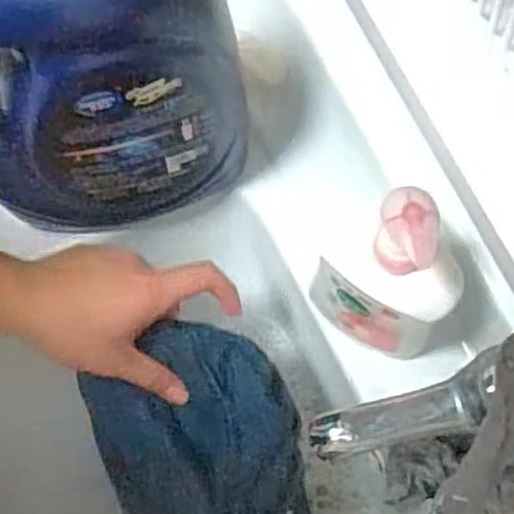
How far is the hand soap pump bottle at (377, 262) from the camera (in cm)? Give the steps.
Endpoints: (435, 203), (347, 336)
Actual size ≈ 10.3 cm
Size in pixels = √((435 − 347)² + (336 − 203)²) = 159 px
Focal length ≈ 780 px
Depth = focal length × actual size ÷ size in pixels = 780 × 10.3 ÷ 159 = 50.5 cm
